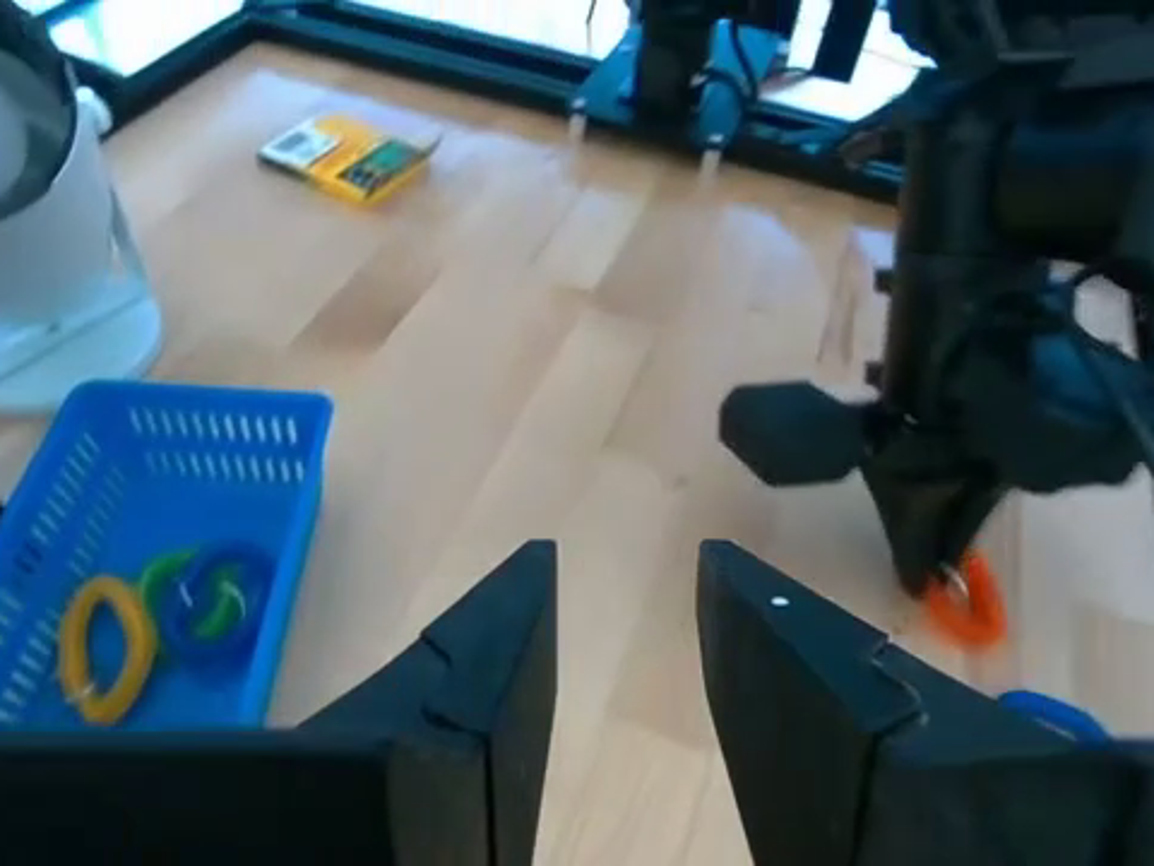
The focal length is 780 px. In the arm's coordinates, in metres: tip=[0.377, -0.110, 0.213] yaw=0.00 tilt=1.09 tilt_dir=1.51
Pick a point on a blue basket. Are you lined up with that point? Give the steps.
Blue basket: pixel (174, 467)
Spot straight below the gripper: below the image
Gap right in the image ~ -0.170 m
Gap up in the image ~ 0.177 m
Image right, in the arm's axes = (cos(yaw), sin(yaw)) = (cos(0.00), sin(0.00)) = (1.000, 0.000)
Image up, in the arm's axes = (-sin(yaw), cos(yaw)) = (0.000, 1.000)
Move = gap right * image right + gap up * image up = -0.170 * (1.000, 0.000) + 0.177 * (0.000, 1.000) = (-0.170, 0.177) m
Target = tip + move = (0.377, -0.110) + (-0.170, 0.177) = (0.207, 0.067) m
Length of the move = sqrt((-0.170)**2 + 0.177**2) = 0.245 m
Lined up (within 0.02 m)? 0.245 >= 0.02, so no
